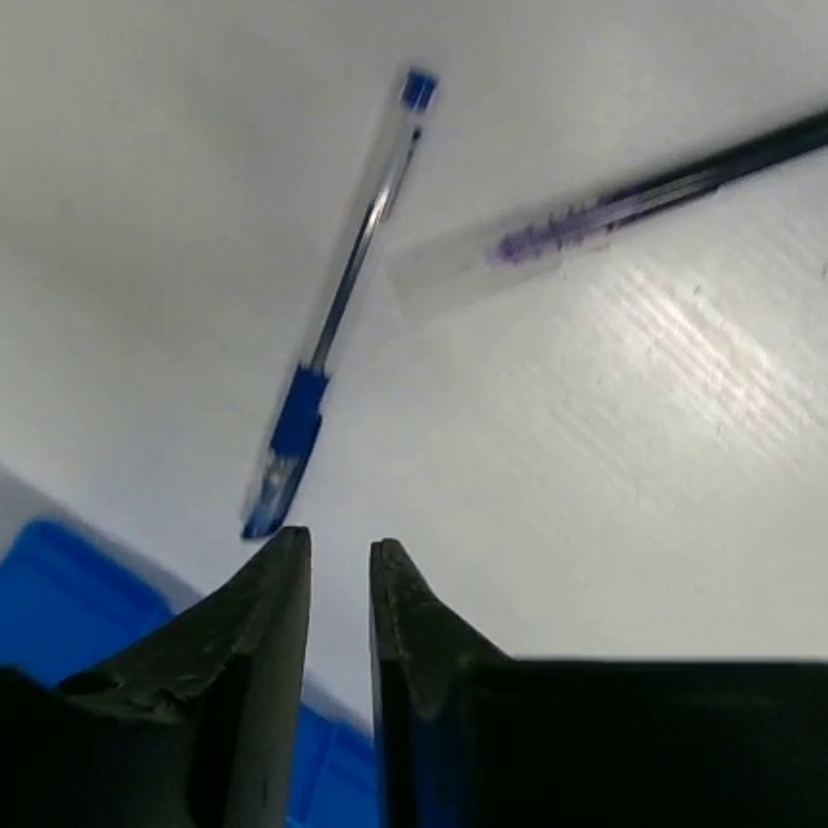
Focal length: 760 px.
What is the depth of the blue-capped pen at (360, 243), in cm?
22.8
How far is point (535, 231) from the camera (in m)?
0.201
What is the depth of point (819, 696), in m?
0.034
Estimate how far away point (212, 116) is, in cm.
20.0
